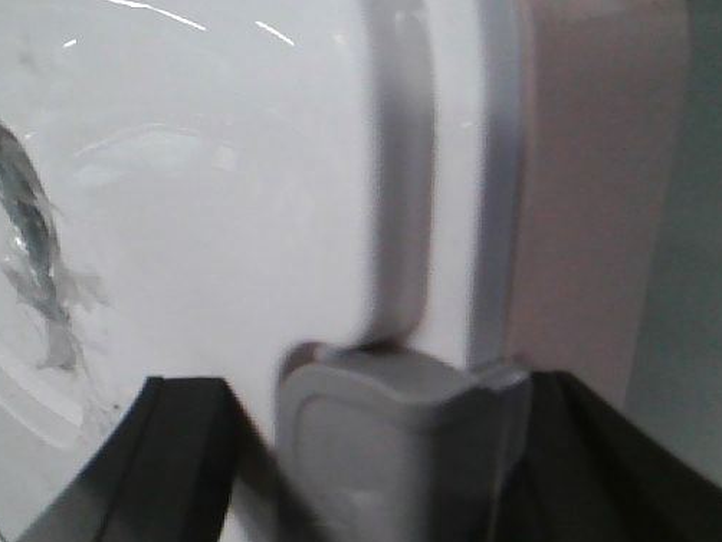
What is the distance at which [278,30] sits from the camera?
9.1 centimetres

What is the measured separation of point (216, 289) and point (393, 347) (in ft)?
0.11

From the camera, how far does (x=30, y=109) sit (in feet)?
0.47

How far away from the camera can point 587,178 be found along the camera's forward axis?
4.00 inches

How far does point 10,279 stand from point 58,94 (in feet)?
0.24

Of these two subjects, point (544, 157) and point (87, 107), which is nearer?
point (544, 157)

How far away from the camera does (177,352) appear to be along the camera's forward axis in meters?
0.13

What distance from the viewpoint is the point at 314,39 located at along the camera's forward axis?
0.09 meters

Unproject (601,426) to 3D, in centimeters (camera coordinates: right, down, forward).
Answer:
(3.1, 2.0, 9.4)

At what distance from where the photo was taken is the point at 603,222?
109mm

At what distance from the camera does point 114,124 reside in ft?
0.39

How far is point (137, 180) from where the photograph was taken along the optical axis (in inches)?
4.73

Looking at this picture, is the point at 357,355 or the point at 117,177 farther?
the point at 117,177

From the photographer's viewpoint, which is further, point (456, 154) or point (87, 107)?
point (87, 107)

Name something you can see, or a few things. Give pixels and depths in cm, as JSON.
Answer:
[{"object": "white bin", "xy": [177, 124], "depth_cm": 11.2}, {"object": "matching grey latch", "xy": [394, 469], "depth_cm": 9.2}]

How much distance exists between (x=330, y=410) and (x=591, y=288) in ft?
0.15

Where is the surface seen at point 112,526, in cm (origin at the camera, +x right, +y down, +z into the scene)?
(-2.6, 2.7, 7.7)

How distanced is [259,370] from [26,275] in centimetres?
9.3
